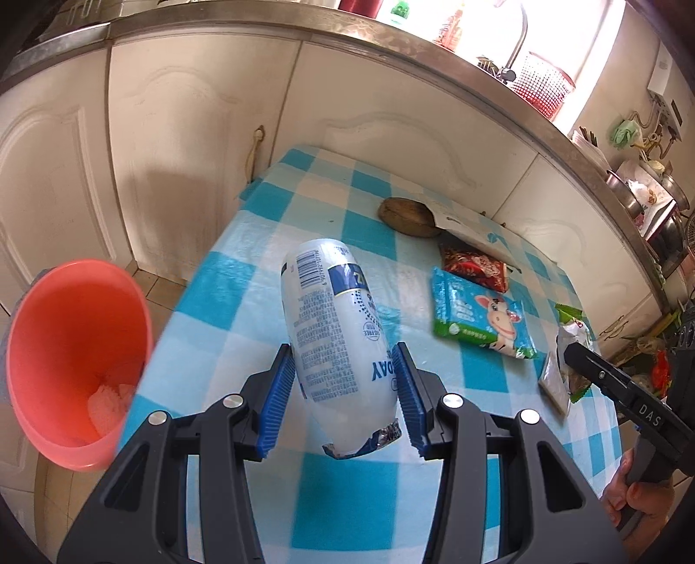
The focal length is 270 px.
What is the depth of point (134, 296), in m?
0.212
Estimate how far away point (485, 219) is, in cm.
40.9
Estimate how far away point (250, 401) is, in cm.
7.9
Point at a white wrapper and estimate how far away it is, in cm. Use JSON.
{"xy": [336, 342], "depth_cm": 9.9}
